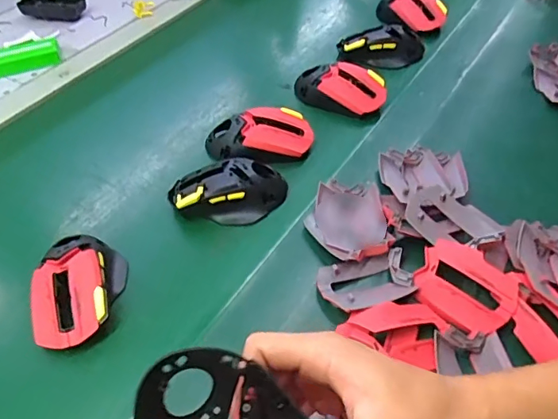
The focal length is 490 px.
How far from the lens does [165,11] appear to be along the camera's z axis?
30.84 inches

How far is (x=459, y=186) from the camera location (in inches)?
18.67

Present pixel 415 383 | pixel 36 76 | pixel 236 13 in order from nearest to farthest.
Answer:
pixel 415 383 < pixel 36 76 < pixel 236 13

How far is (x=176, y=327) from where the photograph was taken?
16.51 inches

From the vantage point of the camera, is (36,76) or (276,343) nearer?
(276,343)

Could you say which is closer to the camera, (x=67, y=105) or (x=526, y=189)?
(x=526, y=189)

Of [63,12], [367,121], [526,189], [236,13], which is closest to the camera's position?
[526,189]

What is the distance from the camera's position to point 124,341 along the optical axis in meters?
0.405

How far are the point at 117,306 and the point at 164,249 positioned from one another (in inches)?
2.83

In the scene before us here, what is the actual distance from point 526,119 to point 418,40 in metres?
0.196

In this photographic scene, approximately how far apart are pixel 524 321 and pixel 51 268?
38.4cm

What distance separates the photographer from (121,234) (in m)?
0.481

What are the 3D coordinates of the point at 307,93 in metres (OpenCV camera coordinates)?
(0.035, -0.144, 0.612)

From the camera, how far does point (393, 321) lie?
0.376 metres

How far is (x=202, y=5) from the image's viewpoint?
83.9 cm

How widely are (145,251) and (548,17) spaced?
684mm

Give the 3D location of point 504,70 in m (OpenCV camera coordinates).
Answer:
(0.290, -0.179, 0.636)

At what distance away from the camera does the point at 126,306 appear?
1.409ft

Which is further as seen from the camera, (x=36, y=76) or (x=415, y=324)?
(x=36, y=76)

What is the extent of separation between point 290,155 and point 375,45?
0.758 ft

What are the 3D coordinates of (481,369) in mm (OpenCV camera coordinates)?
(151, 119, 370)

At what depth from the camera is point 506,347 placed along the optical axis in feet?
1.232

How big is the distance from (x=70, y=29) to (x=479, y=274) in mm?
689
